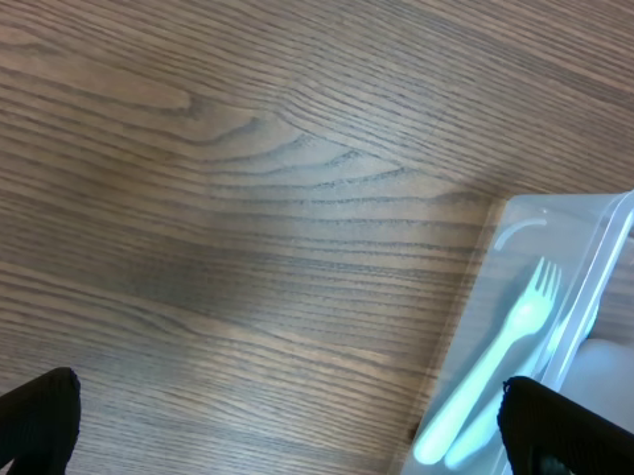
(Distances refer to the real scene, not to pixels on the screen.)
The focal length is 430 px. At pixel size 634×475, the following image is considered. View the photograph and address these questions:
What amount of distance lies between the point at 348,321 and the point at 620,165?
8.25 inches

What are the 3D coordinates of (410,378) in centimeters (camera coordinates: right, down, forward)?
(6.2, 9.5, 29.2)

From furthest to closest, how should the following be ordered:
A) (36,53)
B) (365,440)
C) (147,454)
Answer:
(365,440) > (147,454) > (36,53)

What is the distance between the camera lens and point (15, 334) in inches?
9.43

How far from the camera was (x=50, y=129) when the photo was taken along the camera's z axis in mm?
226

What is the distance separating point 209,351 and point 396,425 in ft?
0.455

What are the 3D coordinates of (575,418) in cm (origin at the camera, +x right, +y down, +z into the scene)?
(4.4, 3.1, 7.5)

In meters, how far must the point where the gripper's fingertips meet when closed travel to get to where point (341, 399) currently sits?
0.205

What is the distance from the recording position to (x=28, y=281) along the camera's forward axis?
0.776 ft

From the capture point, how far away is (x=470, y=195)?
0.913 ft

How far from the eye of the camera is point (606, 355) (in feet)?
0.930

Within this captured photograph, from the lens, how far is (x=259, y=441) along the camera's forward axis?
279 mm

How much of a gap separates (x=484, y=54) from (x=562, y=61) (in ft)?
0.174

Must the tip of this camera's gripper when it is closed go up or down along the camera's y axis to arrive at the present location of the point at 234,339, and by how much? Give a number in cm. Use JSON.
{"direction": "down", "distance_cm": 3.0}

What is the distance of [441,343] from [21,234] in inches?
10.53

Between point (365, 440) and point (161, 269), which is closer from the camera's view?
point (161, 269)

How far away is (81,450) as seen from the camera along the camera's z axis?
0.258 meters

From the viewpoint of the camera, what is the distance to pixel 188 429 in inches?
10.58

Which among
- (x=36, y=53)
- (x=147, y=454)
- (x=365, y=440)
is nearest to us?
(x=36, y=53)

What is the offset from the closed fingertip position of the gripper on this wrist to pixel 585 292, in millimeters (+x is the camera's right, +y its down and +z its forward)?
(121, -11, 93)

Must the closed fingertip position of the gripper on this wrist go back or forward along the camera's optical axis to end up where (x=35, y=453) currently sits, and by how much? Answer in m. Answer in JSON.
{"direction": "back", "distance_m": 0.017}

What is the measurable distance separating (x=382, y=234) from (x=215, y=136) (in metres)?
0.117

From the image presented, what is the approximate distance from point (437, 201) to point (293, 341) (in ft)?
0.416

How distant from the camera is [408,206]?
27.2cm

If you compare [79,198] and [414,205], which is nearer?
[79,198]

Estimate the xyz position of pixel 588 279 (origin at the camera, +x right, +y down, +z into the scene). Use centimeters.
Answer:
(11.5, 1.8, 18.8)

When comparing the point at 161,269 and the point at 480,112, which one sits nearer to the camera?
the point at 161,269
